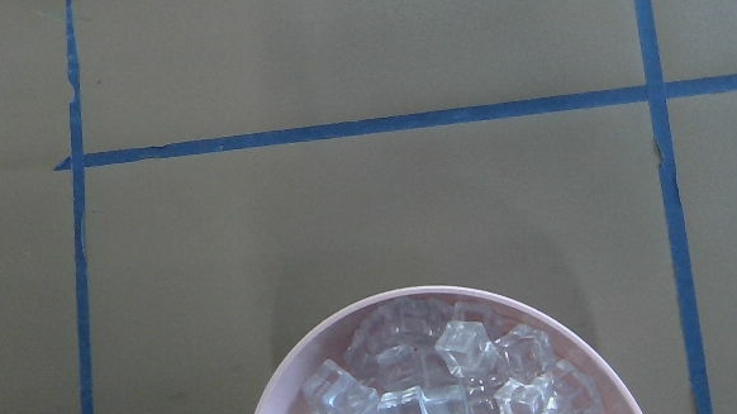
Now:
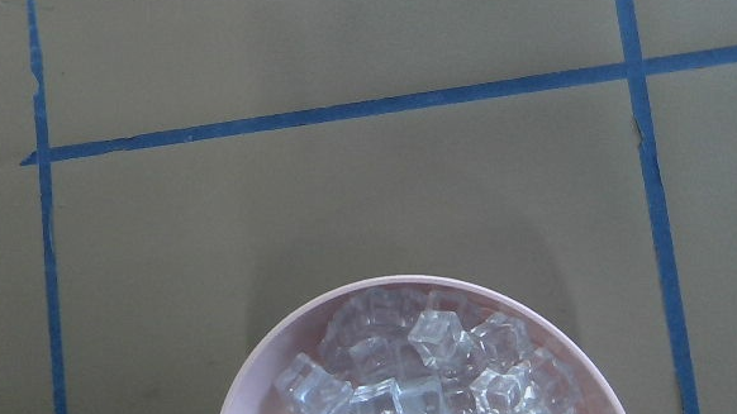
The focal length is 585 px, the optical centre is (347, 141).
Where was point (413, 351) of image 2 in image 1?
[439, 360]
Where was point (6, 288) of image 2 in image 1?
[38, 289]
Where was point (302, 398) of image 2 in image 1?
[330, 402]
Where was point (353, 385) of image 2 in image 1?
[379, 392]
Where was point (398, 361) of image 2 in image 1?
[423, 369]
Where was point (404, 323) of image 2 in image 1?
[431, 332]
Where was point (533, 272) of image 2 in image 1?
[554, 287]
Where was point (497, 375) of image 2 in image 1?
[520, 385]
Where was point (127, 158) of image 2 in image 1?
[159, 166]
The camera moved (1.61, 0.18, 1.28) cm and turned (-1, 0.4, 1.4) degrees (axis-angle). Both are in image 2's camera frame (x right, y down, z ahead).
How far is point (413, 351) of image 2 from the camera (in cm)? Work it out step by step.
Match in image 1: (439, 360)
Lens distortion: small
Corrected for the turn = (439, 360) rotated by (1, -0.4, -1.4) degrees = (439, 346)
Parallax in x = 439 − 413 = 26 px
Pixels from centre = 439 − 347 = 92 px
Depth = (focal length × move right − pixels from centre × move ahead) ÷ parallax = (585 × 1.61 − 92 × 1.28) ÷ 26 = (941.85 − 117.76) ÷ 26 = 824.09 ÷ 26 = 31.7 cm
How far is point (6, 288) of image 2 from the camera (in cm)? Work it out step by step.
Match in image 1: (38, 289)
Lens distortion: small
Corrected for the turn = (38, 289) rotated by (1, -0.4, -1.4) degrees = (38, 286)
Parallax in x = 38 − 6 = 32 px
Pixels from centre = 38 − 347 = -309 px
Depth = (focal length × move right − pixels from centre × move ahead) ÷ parallax = (585 × 1.61 − (-309) × 1.28) ÷ 32 = (941.85 − (-395.52)) ÷ 32 = 1337.37 ÷ 32 = 41.8 cm
